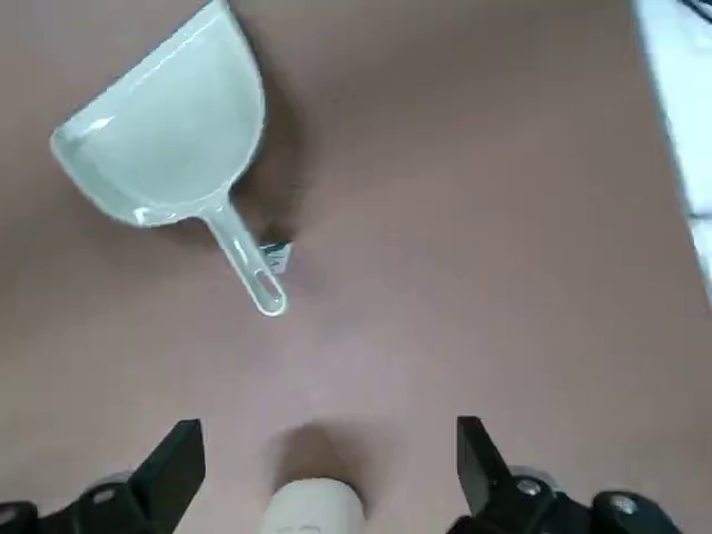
In this photo, does point x=146, y=154 lie less than 1.2 m from the point the shot was taken from? Reply YES or NO. -> YES.
Looking at this photo, what's the depth of point x=333, y=511? -> 0.491 m.
What distance separates point x=225, y=404 from the camera? -> 0.537 m.
What distance separates point x=146, y=154 from point x=101, y=136? -> 0.051 m.
How far does the camera sit from point x=101, y=136? -> 0.465 m.
Between point x=487, y=228 and point x=483, y=353, how far is it? -> 0.148 m.
Point x=333, y=511 to point x=225, y=404, how far? -> 0.181 m.
